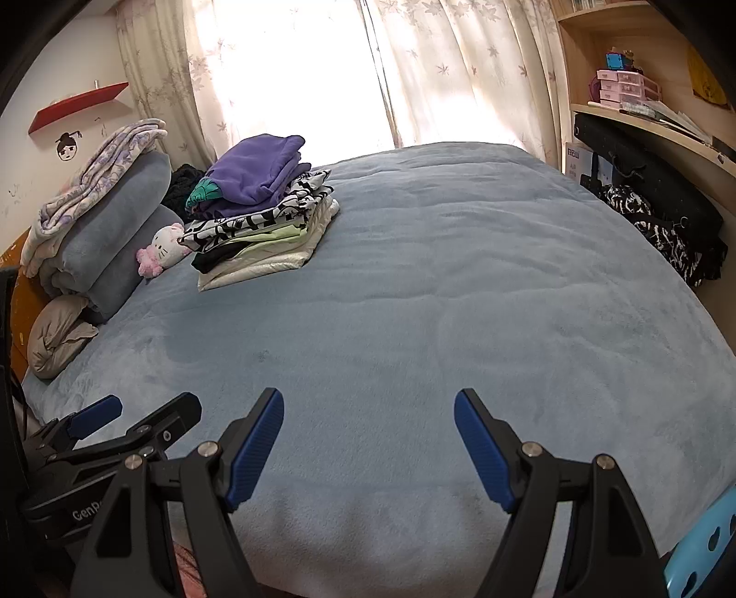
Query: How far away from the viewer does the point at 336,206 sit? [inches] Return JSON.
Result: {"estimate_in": 27.8}
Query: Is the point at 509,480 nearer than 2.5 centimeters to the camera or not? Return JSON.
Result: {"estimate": false}
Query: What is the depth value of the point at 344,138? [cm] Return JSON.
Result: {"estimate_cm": 123.5}
